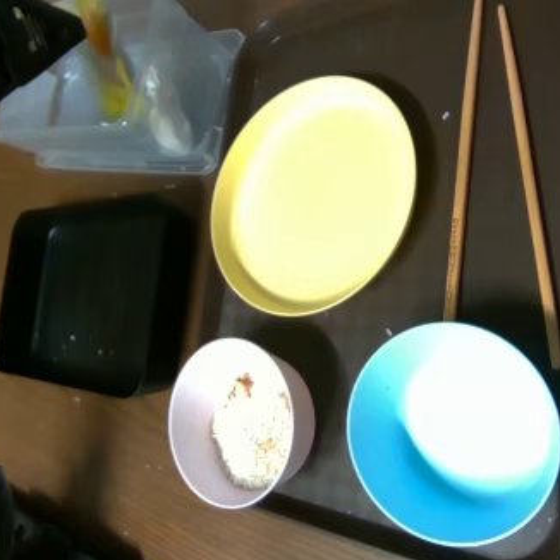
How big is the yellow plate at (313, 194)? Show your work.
Physical size ≈ 18.3 cm
Opposite edges: (280, 314), (347, 78)
Apparent size = √((347 − 280)² + (314 − 78)²) = 245 px
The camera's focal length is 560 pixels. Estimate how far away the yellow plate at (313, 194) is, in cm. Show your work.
Distance = focal length × physical size / apparent size = 560 × 18.3 / 245 = 41.8 cm
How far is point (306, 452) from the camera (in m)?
0.401
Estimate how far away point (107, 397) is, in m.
0.559
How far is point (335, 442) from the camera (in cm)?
39.5
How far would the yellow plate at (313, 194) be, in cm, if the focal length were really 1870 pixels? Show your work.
Distance = focal length × physical size / apparent size = 1870 × 18.3 / 245 = 139.7 cm
